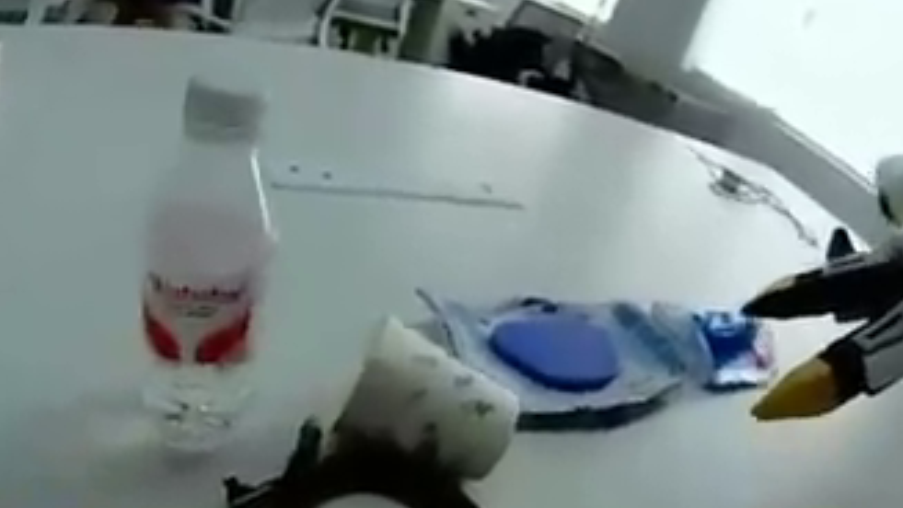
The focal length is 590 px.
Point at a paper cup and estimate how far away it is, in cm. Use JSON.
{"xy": [418, 401], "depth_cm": 27.2}
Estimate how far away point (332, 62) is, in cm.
96.6
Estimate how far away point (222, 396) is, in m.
0.256
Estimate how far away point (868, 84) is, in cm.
178.0
